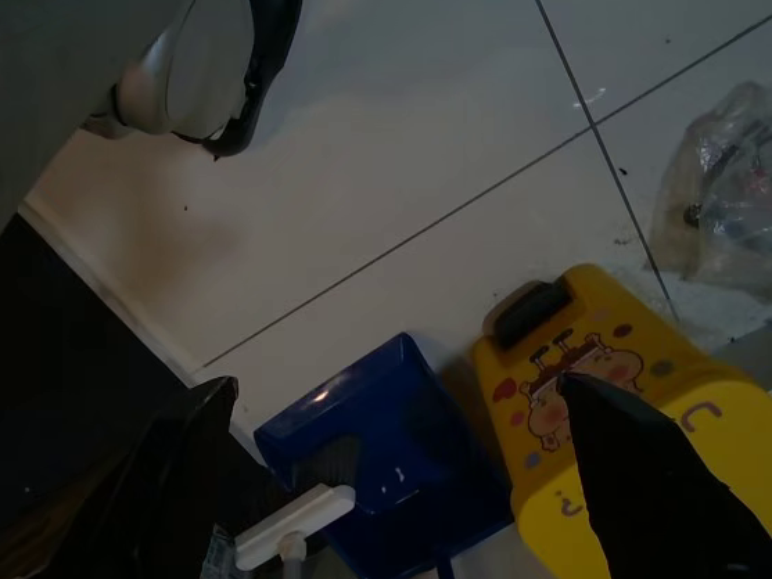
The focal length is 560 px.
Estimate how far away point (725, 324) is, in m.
0.704
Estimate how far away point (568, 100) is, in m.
0.605
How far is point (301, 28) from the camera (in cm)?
57.6
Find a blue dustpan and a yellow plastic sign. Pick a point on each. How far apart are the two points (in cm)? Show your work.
Blue dustpan: at (386, 466), depth ~ 79.9 cm
Yellow plastic sign: at (544, 471), depth ~ 47.5 cm
Offset in the image plane ~ 14.8 cm
Depth offset = 79.9 - 47.5 = 32.4 cm
Total distance = sqrt(offset in the image plane**2 + depth offset**2) = sqrt(14.8**2 + 32.4**2) = 35.6 cm
